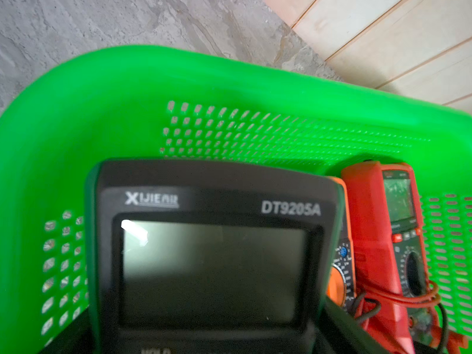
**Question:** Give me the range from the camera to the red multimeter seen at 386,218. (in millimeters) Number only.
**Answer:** 174

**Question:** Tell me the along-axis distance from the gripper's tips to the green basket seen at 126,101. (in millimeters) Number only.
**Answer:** 31

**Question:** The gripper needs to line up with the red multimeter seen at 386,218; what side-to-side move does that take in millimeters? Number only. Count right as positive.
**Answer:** 156

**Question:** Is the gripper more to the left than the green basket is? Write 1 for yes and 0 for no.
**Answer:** 0

